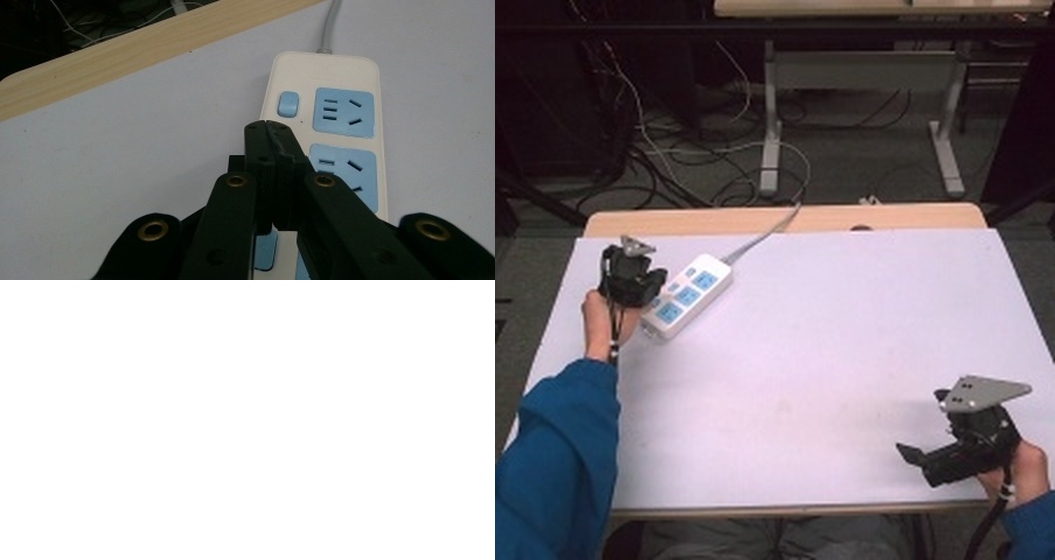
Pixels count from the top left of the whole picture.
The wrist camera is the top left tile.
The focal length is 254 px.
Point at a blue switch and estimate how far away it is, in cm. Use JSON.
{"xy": [289, 104], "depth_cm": 15.6}
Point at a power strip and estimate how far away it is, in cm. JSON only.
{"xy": [340, 117], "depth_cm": 14.9}
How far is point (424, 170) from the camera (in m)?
0.157
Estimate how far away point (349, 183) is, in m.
0.127
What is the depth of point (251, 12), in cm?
28.9
